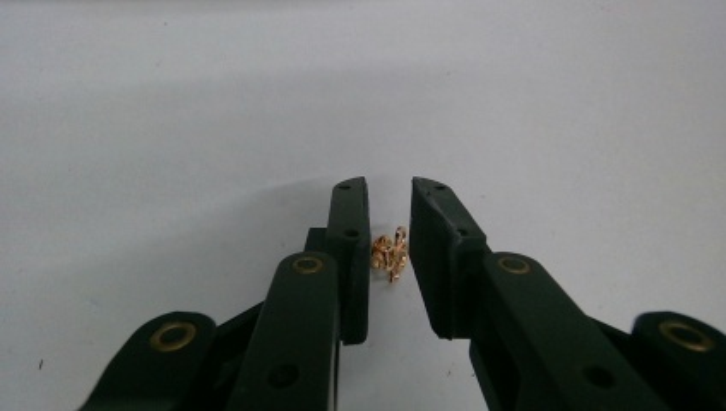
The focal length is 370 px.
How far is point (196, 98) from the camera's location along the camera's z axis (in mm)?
124

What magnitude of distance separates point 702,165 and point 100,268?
0.266 metres

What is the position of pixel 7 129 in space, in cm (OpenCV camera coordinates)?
(-10.2, -2.2, 10.6)

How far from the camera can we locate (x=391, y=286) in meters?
0.127

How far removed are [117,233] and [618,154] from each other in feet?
0.676

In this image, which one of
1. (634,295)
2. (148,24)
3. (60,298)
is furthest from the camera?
(634,295)

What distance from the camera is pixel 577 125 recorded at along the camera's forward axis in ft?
0.559

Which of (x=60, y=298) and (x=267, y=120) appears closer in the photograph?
(x=60, y=298)

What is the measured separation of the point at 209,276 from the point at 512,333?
8.7 centimetres

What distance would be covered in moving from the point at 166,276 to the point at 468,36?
0.152 meters

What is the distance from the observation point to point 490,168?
0.151 meters

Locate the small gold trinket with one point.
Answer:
(391, 254)

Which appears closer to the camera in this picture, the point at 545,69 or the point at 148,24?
the point at 148,24

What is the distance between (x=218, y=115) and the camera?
125mm

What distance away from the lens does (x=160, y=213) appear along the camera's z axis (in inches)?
4.42

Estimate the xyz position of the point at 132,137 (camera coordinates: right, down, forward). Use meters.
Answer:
(-0.072, -0.021, 0.115)

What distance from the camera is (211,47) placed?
129mm

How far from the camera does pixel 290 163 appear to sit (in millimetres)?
128
